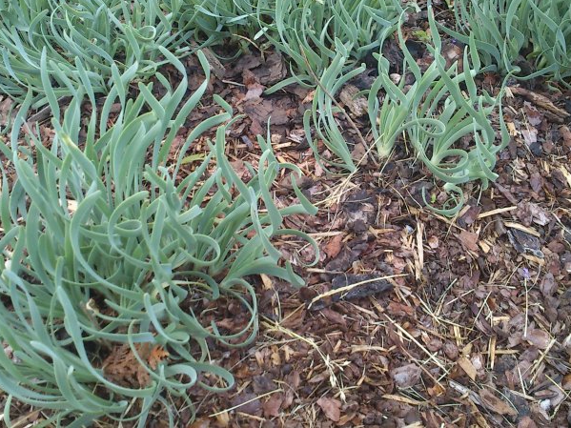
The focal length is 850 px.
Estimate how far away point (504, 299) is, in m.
1.025
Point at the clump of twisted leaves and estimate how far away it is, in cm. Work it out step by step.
Pixel: (439, 118)
Opposite edges: (399, 36), (485, 187)
Apparent size = sqrt((485 - 399)^2 + (187 - 36)^2) = 174 px
Real size: about 22.0 cm
Distance from the camera = focal length * real size / apparent size = 850 * 22.0 / 174 = 107.5 cm
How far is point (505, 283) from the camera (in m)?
1.041
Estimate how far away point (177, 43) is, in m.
1.222
